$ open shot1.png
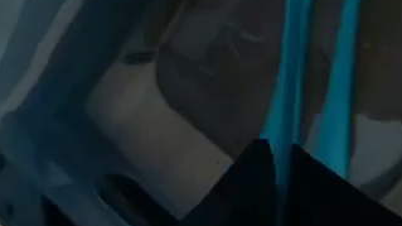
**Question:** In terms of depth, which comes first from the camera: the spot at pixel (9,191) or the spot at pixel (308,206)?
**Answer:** The spot at pixel (308,206) is the nearer one.

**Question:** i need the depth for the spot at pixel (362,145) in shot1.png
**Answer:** Looks like 17 centimeters.

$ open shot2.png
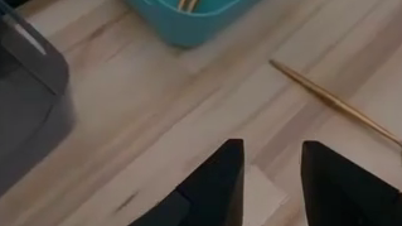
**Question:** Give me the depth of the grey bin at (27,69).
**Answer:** 36 centimeters from the camera.

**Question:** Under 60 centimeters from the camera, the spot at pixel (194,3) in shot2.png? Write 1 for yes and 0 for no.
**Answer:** 1

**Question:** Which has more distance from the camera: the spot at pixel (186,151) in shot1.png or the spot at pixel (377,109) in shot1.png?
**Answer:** The spot at pixel (186,151) in shot1.png sits farther back.

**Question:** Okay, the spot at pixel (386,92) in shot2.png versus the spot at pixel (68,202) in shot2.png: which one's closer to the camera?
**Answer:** It's the spot at pixel (68,202) in shot2.png.

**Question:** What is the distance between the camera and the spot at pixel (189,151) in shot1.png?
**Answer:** Depth: 20 centimeters.

